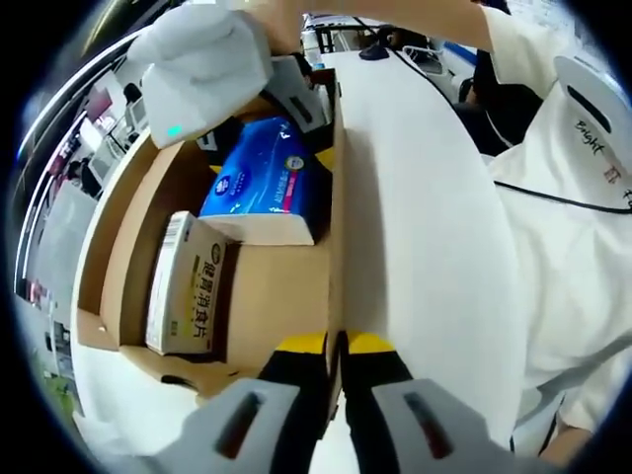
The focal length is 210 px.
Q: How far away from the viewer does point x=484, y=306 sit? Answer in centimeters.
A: 14.2cm
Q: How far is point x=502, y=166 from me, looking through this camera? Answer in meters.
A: 0.223m
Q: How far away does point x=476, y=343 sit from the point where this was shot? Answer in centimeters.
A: 13.0cm
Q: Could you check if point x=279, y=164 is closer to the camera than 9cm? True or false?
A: false
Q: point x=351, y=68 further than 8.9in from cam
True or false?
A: true
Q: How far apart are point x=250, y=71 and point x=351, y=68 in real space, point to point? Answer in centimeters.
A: 46.7cm
